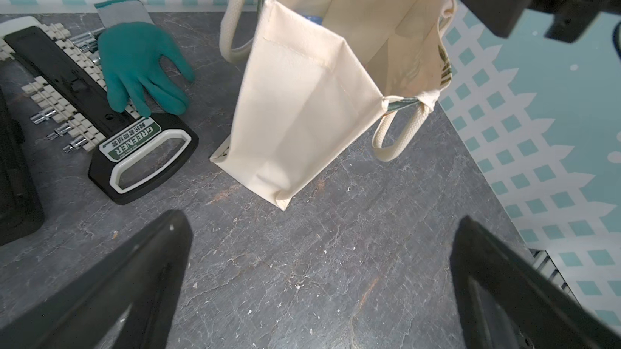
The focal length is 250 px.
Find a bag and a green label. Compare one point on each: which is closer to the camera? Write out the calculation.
Bag: at (330, 77), depth ≈ 19.0 cm
Green label: at (136, 135), depth ≈ 32.3 cm
Compare the depths: 19.0 < 32.3
Answer: bag
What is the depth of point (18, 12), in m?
0.358
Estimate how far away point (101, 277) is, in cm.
6.1
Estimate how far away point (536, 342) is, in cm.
6.1
